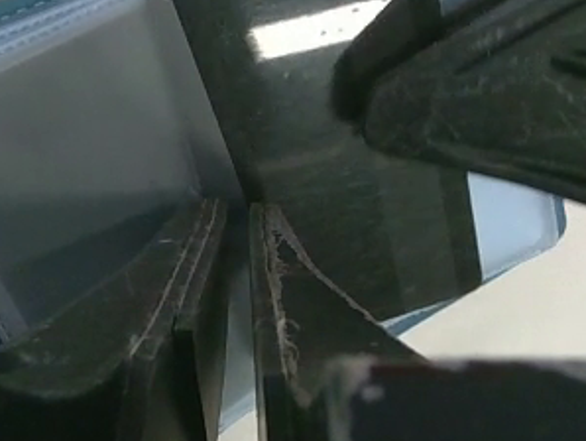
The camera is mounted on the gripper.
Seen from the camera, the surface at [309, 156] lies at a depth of 15 cm.
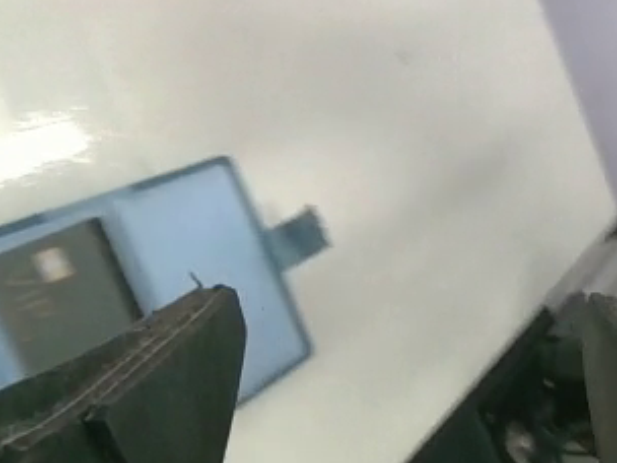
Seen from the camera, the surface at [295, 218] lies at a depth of 39 cm.
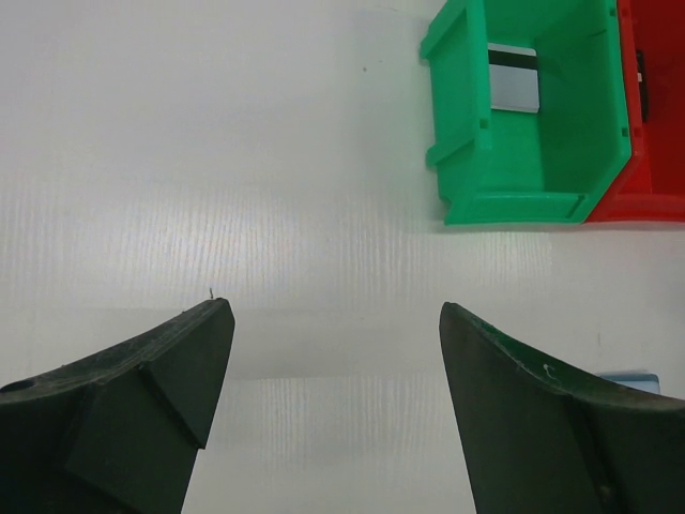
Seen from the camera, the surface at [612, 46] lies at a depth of 30 cm.
